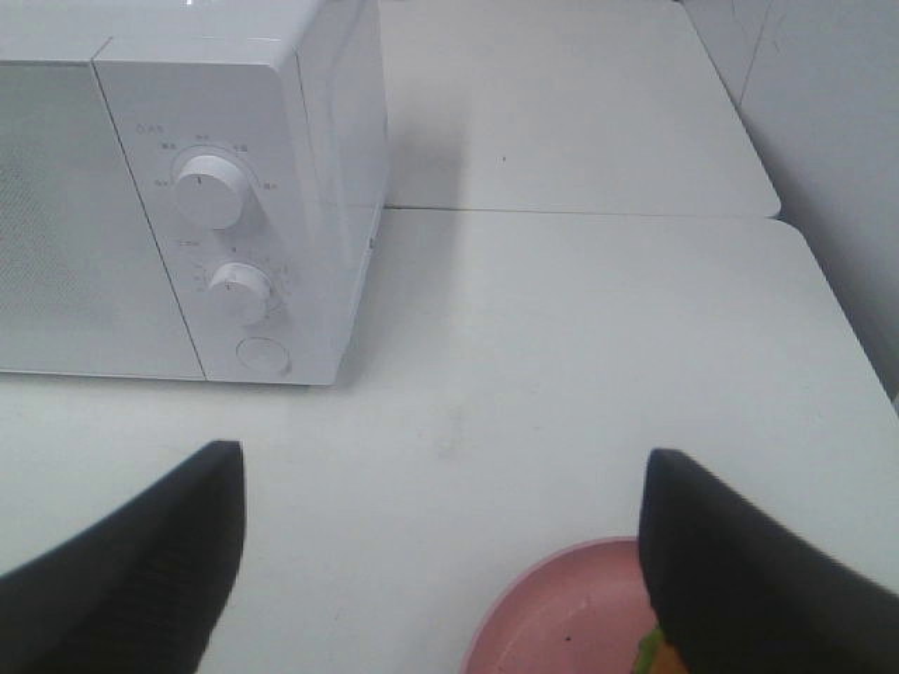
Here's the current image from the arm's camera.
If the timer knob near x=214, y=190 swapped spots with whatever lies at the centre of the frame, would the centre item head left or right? left
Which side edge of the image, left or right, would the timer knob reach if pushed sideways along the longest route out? right
